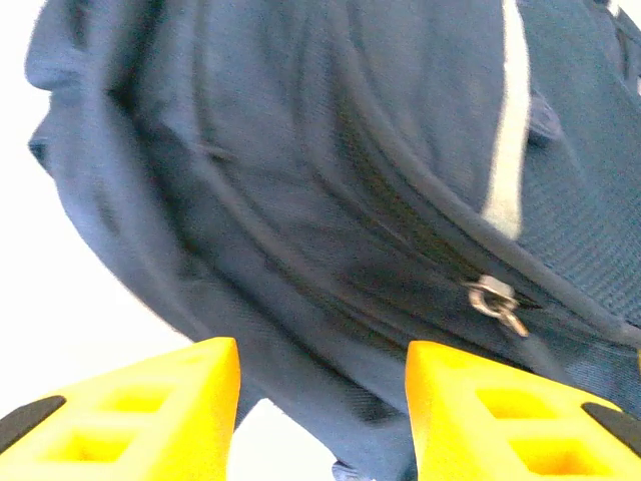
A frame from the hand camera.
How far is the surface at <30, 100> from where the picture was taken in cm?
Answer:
Roughly 19.7 centimeters.
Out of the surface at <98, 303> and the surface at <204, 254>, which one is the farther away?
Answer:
The surface at <98, 303>.
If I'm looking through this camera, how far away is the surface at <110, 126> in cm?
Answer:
Roughly 12.3 centimeters.
